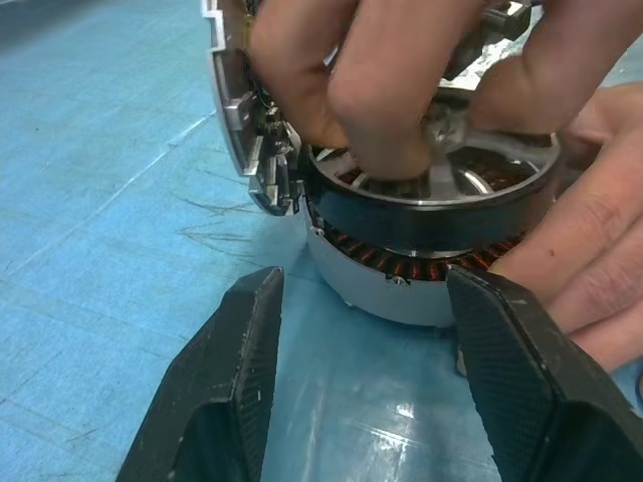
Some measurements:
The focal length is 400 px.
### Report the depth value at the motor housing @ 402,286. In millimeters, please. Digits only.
124

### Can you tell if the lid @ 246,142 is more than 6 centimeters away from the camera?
Yes

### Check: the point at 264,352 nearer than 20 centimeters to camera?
Yes

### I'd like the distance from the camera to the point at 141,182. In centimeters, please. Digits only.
22

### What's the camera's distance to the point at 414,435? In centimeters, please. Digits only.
12

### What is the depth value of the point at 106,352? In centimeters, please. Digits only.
15

